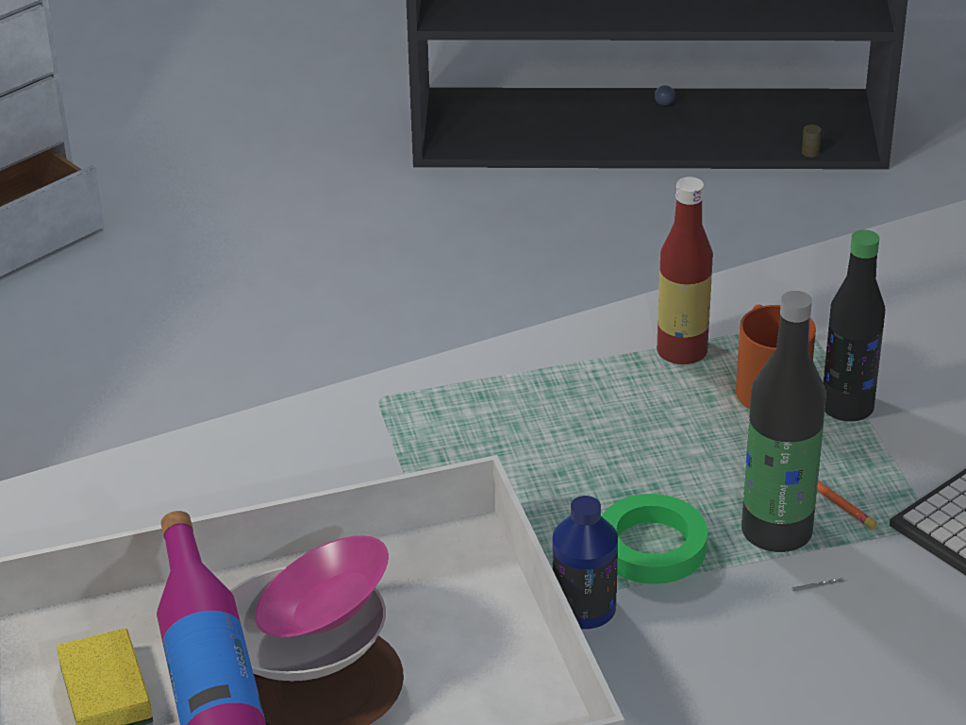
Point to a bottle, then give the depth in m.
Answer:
(855,334), 2.440 m

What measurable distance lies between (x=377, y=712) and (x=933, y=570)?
608 millimetres

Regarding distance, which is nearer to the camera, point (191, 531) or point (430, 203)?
point (191, 531)

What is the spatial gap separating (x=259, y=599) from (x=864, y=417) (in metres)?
0.737

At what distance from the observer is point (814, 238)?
12.975ft

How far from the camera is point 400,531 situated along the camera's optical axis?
237.6 cm

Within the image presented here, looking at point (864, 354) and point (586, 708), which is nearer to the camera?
point (586, 708)

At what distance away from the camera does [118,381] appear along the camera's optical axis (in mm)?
3659

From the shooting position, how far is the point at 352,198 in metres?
4.081

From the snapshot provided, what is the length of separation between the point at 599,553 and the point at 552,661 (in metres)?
0.119

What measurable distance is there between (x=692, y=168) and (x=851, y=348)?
172.5cm

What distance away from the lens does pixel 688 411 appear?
2.534 meters

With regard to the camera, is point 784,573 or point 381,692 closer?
point 381,692

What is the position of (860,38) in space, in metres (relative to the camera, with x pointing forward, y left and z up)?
(3.964, -0.673, 0.577)

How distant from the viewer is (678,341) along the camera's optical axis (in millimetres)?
2583

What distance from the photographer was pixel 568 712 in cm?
216.3

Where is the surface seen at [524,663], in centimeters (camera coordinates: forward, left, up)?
(221.7, -4.2, -29.9)

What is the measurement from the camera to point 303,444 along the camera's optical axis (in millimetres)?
2499
